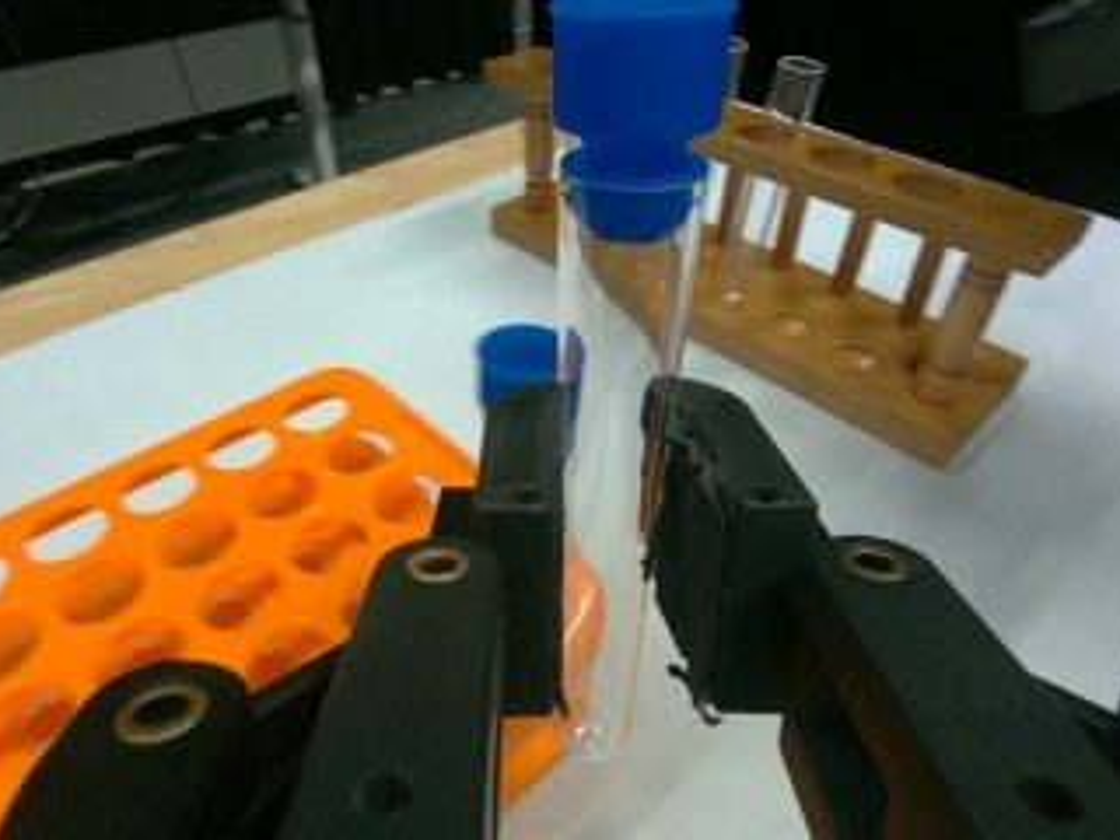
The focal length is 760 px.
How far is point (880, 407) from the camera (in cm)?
27.2
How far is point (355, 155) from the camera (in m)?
2.018
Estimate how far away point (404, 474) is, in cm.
19.7
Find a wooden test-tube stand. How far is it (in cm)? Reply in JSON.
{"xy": [890, 365], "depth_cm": 28.8}
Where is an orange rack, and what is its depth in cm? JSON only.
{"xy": [201, 554], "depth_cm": 17.9}
